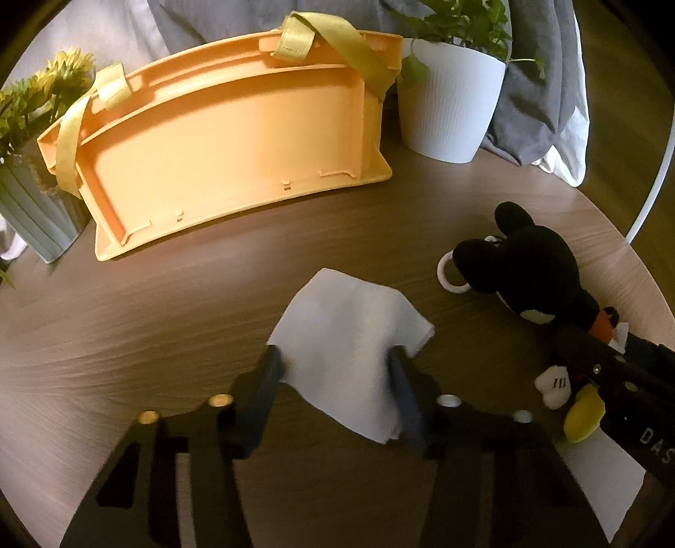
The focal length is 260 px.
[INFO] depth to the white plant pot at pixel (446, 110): 21.8 cm
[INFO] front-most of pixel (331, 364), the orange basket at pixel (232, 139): Pixel (331, 364)
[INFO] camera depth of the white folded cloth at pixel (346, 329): 12.9 cm
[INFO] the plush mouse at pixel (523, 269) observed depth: 10.9 cm
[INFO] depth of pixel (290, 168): 19.1 cm
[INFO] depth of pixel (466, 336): 13.2 cm
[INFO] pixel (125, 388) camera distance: 10.8 cm
